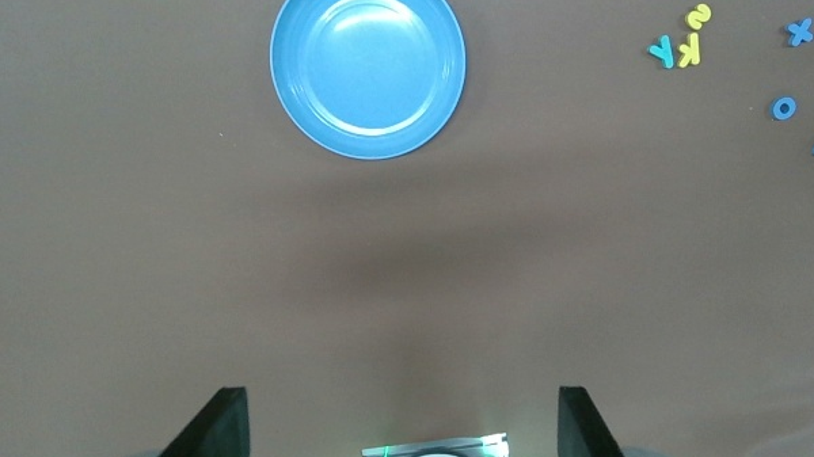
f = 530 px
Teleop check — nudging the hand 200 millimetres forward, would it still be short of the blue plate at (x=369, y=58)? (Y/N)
Y.
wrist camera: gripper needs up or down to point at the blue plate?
up
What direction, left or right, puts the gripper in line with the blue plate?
left
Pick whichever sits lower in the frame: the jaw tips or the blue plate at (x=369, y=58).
The jaw tips.
